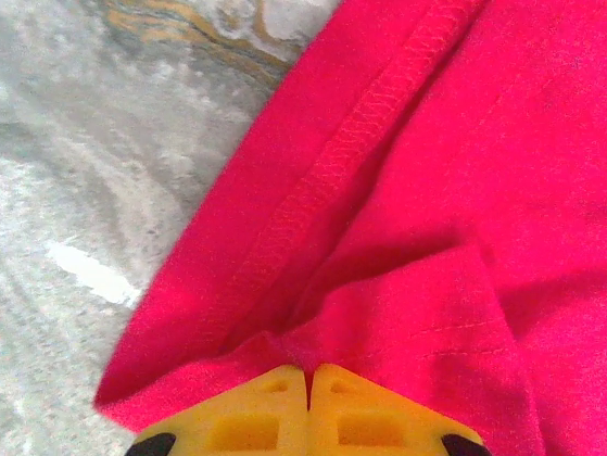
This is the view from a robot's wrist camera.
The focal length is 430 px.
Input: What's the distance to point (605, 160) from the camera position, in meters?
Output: Approx. 0.094 meters
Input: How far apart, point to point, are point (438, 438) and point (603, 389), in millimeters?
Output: Approx. 76 millimeters
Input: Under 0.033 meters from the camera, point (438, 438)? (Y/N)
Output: N
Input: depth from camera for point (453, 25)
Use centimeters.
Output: Approx. 8.4 centimeters
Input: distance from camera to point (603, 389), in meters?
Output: Approx. 0.109 meters
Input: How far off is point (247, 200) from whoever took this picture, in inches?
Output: Approx. 3.6 inches
